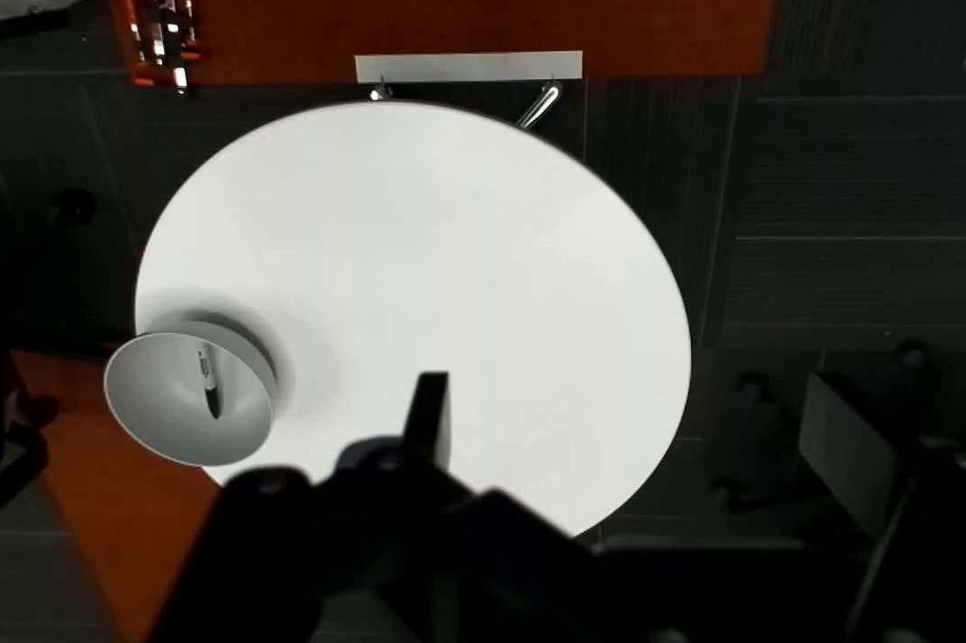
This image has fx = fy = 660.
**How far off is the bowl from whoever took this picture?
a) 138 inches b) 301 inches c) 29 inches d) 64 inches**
c

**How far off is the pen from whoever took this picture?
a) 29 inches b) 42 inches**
a

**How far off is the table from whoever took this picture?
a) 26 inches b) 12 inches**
a

